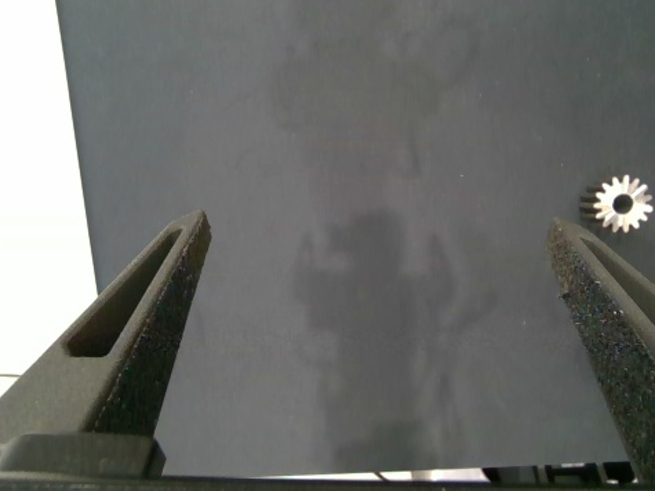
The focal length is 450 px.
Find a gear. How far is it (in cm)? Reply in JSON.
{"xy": [614, 203], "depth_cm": 34.5}
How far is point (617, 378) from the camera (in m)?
0.09
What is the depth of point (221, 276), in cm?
38.9
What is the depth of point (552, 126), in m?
0.35
